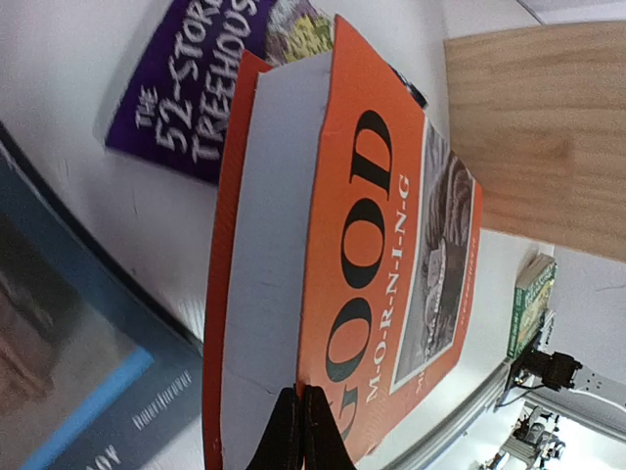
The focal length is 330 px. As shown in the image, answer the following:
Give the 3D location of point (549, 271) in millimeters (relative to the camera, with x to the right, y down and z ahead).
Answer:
(498, 88, 550)

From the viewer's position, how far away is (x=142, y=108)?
14.3 cm

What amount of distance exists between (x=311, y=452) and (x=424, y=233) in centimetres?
12.3

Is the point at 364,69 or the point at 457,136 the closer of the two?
the point at 364,69

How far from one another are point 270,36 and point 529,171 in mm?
249

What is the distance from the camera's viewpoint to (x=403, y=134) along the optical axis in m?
0.131

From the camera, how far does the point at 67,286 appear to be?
0.122 metres

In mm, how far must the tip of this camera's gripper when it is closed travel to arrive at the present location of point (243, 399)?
23

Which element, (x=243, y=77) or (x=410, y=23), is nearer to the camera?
(x=243, y=77)

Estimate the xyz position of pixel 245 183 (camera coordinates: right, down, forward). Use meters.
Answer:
(-0.019, -0.014, 0.105)

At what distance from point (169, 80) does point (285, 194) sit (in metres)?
0.103

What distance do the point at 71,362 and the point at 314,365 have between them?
12.4 centimetres

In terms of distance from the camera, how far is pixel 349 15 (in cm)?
22.4

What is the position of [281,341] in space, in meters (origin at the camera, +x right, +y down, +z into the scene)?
(-0.007, 0.032, 0.092)

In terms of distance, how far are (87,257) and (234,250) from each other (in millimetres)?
75

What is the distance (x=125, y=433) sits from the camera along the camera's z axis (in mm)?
147

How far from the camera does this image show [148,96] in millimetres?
143

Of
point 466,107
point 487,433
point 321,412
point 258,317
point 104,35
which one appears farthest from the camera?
point 487,433

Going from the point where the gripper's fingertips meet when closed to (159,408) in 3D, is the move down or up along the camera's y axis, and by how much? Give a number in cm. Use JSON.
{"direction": "down", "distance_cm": 4.9}

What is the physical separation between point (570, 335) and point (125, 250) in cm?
104.6

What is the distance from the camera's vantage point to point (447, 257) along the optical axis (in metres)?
0.201

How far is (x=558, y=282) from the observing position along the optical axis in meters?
0.716

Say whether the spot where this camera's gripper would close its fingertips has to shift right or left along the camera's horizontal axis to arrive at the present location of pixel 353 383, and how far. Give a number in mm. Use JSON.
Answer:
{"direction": "right", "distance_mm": 19}

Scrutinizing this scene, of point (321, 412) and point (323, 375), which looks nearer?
point (321, 412)

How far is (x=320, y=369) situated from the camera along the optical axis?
9.7 centimetres

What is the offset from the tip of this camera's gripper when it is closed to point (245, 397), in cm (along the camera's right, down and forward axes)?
(-2.0, 0.3, 0.7)

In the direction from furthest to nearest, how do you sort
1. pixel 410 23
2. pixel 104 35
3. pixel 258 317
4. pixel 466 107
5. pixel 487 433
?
pixel 487 433
pixel 466 107
pixel 410 23
pixel 104 35
pixel 258 317
